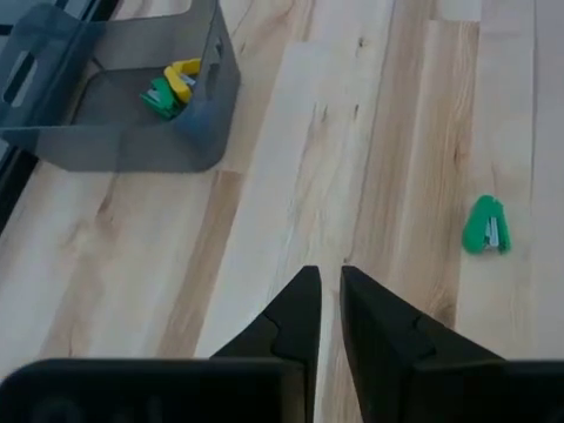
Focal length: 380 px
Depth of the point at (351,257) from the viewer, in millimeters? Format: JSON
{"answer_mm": 280}
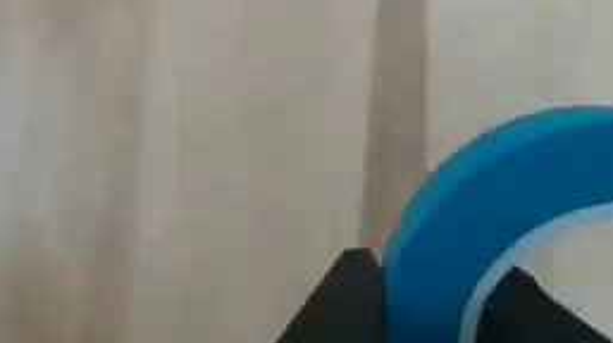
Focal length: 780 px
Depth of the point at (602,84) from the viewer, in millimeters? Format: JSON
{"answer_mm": 161}
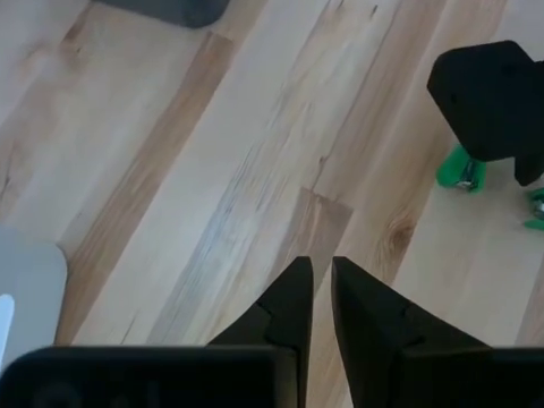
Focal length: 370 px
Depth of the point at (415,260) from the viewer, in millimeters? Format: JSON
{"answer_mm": 246}
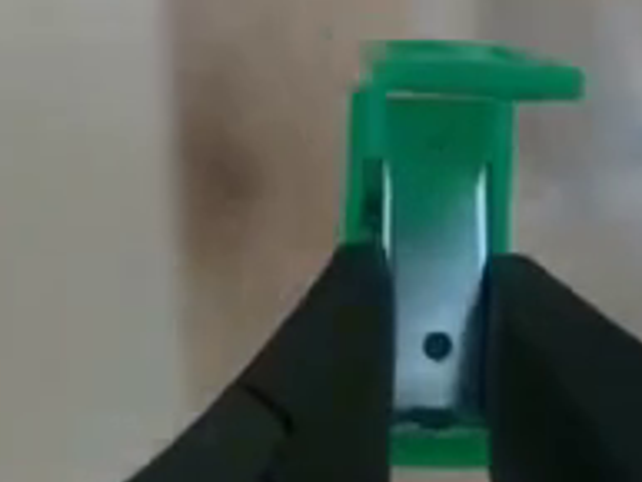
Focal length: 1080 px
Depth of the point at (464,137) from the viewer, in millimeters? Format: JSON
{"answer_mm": 108}
